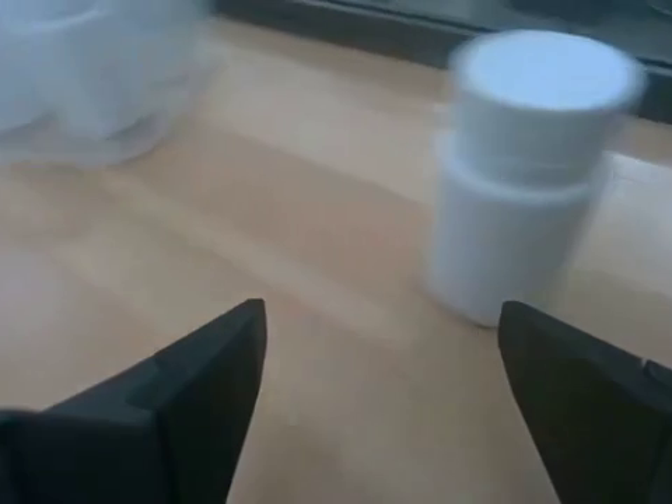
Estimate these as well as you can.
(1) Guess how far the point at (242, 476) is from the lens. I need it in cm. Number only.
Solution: 11.1
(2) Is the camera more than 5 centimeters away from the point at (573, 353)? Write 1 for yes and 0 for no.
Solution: 1
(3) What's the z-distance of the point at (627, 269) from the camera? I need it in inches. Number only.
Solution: 5.7
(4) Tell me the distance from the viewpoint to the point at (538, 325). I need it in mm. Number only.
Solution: 90
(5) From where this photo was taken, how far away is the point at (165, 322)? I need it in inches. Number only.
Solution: 5.7
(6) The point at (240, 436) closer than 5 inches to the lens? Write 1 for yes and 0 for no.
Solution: 1
